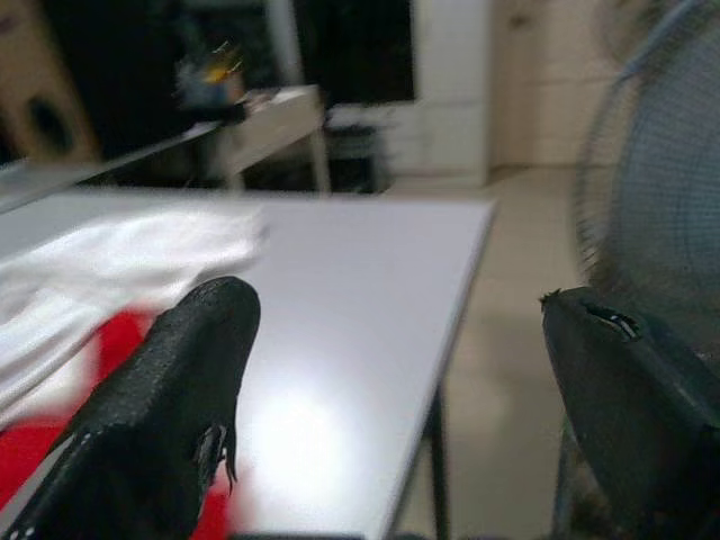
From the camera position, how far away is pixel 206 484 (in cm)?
7.2

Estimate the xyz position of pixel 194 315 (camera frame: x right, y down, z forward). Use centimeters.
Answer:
(-2.8, 0.7, 7.7)

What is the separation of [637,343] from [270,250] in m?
0.45

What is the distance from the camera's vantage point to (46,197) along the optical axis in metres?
0.76

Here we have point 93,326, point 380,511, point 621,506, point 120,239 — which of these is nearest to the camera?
point 621,506

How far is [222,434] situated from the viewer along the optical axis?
0.252ft

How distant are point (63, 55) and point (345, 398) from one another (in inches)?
35.87

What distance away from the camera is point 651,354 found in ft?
0.22

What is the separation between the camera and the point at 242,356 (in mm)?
90

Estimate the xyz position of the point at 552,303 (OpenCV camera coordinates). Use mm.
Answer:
(39, 6, 92)

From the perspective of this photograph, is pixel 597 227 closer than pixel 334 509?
No

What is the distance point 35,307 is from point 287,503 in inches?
10.80

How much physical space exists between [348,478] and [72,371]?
0.608 feet

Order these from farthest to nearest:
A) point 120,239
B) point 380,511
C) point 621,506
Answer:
point 120,239 → point 380,511 → point 621,506

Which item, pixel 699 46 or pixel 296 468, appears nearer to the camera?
pixel 296 468

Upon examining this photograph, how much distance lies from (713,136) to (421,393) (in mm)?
374

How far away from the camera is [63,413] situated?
0.26 m

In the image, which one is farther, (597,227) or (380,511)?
(597,227)

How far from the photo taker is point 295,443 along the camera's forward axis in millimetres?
268

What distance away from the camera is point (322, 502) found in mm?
235

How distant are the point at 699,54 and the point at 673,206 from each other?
0.14 meters

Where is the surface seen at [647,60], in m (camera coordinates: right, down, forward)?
(0.290, -0.217, 0.453)

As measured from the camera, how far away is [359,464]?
0.25m
